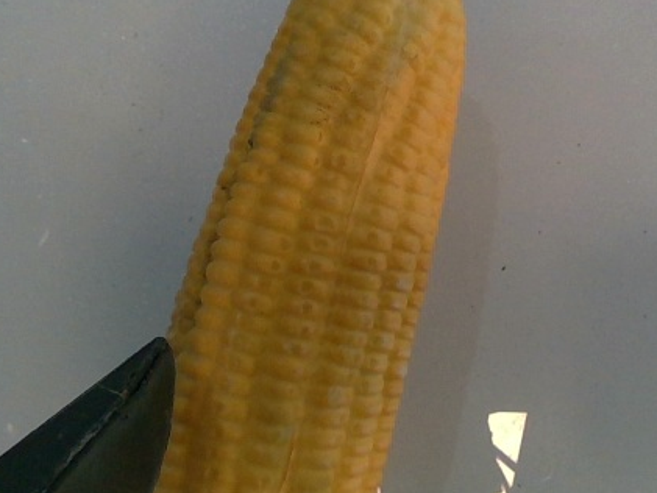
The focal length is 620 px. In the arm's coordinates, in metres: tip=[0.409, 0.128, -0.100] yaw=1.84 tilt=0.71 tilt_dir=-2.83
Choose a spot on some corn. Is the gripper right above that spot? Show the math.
Corn: pixel (323, 297)
Spot straight below the gripper: (423, 362)
Offset right in the picture: about -0.017 m
Offset up in the picture: about 0.012 m
Picture right, in the arm's axes = (cos(yaw), sin(yaw)) = (cos(1.84), sin(1.84)) = (-0.266, 0.964)
Picture up, in the arm's axes = (-sin(yaw), cos(yaw)) = (-0.964, -0.266)
Move = offset right * picture right + offset up * picture up = -0.017 * (-0.266, 0.964) + 0.012 * (-0.964, -0.266) = (-0.007, -0.020) m
Goal = tip + move = (0.409, 0.128) + (-0.007, -0.020) = (0.402, 0.108) m
Distance to move = sqrt((-0.007)^2 + (-0.020)^2) = 0.021 m
Lined up (within 0.02 m)? 0.021 >= 0.02, so no
